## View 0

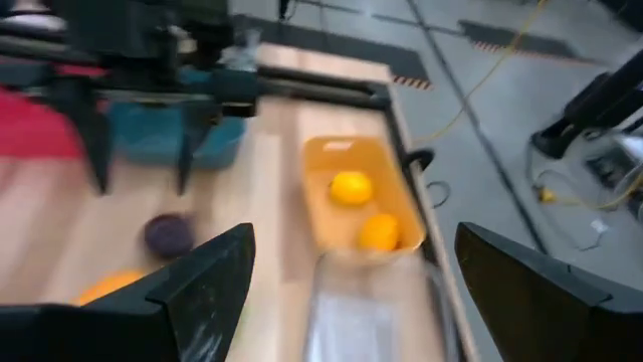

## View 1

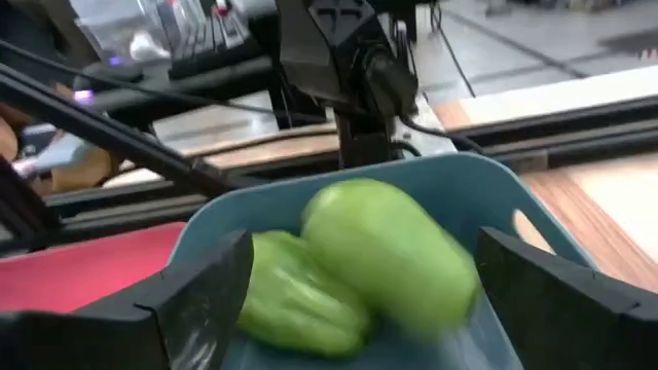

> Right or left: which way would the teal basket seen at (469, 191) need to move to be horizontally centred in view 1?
Left.
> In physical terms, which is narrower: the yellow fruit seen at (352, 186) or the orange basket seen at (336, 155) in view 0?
The yellow fruit.
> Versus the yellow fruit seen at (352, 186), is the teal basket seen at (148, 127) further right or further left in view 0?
Left.
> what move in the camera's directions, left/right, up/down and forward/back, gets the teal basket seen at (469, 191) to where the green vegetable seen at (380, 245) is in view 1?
Left: 65 millimeters, down: 27 millimeters, back: 46 millimeters.
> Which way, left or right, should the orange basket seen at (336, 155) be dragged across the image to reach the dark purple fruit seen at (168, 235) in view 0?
Left.
